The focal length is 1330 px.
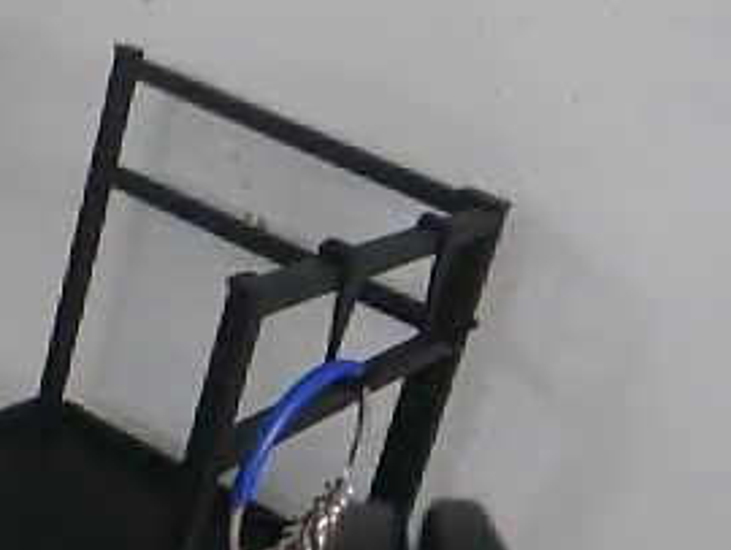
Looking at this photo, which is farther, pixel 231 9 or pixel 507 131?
pixel 231 9

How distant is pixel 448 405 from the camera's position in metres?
0.673

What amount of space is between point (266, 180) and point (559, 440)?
0.205 m

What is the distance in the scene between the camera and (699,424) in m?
0.607

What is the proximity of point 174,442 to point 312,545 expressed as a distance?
0.854ft

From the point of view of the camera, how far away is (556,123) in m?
0.616

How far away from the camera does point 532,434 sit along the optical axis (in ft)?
2.137

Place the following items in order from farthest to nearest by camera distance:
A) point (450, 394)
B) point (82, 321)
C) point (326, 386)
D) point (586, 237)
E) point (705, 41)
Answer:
1. point (82, 321)
2. point (450, 394)
3. point (586, 237)
4. point (705, 41)
5. point (326, 386)

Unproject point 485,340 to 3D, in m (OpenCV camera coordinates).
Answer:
(0.059, 0.032, 0.655)

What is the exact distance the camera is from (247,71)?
697 mm

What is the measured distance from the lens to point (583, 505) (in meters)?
0.644

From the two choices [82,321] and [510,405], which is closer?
[510,405]

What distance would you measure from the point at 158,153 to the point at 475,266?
0.703ft

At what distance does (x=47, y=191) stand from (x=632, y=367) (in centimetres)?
36.0

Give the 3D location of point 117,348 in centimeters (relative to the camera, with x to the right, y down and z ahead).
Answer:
(-14.2, 4.2, 77.7)

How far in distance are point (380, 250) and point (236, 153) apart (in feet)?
0.736

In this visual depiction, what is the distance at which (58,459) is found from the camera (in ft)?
2.408

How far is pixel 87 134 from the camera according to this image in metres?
0.759

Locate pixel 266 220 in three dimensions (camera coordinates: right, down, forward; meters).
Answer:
(-0.052, -0.029, 0.709)

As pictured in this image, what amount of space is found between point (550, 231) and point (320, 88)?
0.142m

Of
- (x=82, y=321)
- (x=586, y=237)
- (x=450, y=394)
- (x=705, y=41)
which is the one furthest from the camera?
(x=82, y=321)

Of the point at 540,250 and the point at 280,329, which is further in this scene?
the point at 280,329

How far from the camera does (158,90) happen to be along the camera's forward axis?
28.70 inches
